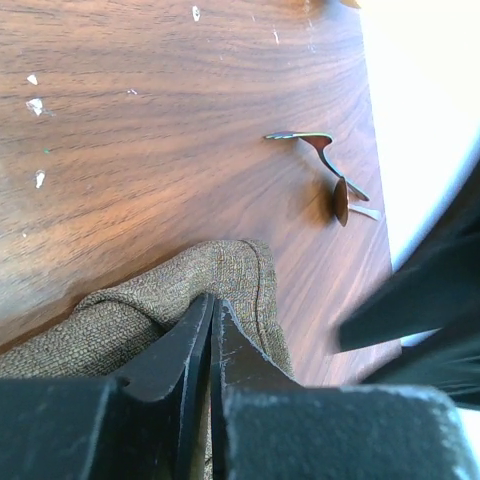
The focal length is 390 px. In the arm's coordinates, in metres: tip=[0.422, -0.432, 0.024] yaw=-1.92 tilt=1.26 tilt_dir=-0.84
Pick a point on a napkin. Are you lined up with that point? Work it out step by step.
Napkin: pixel (129, 320)
Spot straight below the gripper: (212, 307)
Error right in the image ≈ -0.044 m
Error up in the image ≈ -0.003 m
Image right, in the arm's axes = (cos(yaw), sin(yaw)) = (cos(-1.92), sin(-1.92)) = (-0.342, -0.940)
Image up, in the arm's axes = (-sin(yaw), cos(yaw)) = (0.940, -0.342)
Move = error right × image right + error up × image up = -0.044 × (-0.342, -0.940) + (-0.003) × (0.940, -0.342) = (0.012, 0.042) m
Target = tip + move = (0.422, -0.432) + (0.012, 0.042) = (0.434, -0.390) m
Distance to move = √(0.012² + 0.042²) = 0.044 m
Lined up (within 0.02 m)? 0.044 ≥ 0.02, so no
